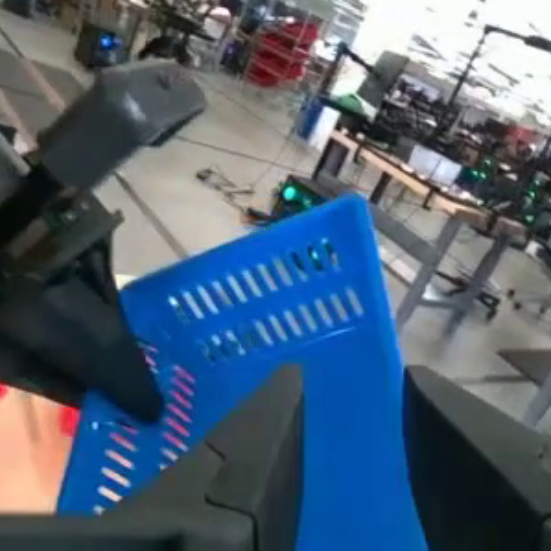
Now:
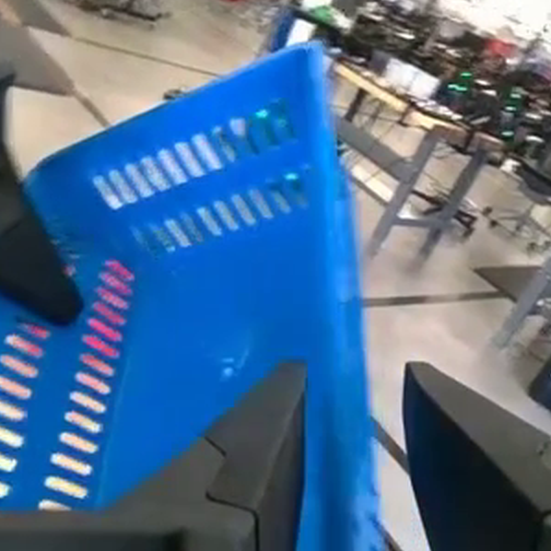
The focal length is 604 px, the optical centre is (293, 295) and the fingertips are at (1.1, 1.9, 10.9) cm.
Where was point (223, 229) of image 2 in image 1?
[276, 339]
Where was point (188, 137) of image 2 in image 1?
[253, 265]
